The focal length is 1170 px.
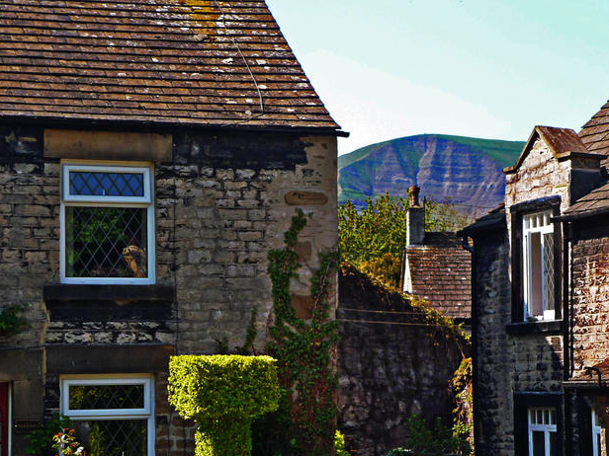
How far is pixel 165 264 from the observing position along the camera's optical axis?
50.5 ft

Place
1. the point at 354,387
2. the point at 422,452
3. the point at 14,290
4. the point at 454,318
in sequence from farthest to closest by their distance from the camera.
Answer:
the point at 454,318 → the point at 354,387 → the point at 422,452 → the point at 14,290

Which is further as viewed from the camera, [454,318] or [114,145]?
[454,318]

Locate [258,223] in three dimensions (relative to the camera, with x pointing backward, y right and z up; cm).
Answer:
(-1571, -61, 6)

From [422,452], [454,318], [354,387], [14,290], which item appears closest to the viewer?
[14,290]

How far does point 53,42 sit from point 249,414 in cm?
656

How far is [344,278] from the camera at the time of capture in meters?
25.3

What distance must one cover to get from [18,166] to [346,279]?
11320 millimetres

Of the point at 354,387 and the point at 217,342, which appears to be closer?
the point at 217,342

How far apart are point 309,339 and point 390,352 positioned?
9.57 meters

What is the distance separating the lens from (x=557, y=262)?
17119 mm

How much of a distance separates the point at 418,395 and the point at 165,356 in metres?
10.8

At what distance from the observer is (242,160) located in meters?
15.8

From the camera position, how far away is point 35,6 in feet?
55.8

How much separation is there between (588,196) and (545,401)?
10.2ft

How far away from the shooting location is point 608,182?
16.6 meters

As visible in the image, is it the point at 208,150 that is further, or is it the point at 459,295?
the point at 459,295

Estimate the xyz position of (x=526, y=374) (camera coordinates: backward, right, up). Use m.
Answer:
(-17.74, 3.37, -2.23)

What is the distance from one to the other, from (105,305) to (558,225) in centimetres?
663

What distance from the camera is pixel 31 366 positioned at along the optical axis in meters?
14.8

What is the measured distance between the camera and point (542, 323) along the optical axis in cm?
1718

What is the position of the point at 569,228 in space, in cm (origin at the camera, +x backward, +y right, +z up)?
(-1673, 380, -1)

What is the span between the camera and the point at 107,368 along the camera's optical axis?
1497 cm
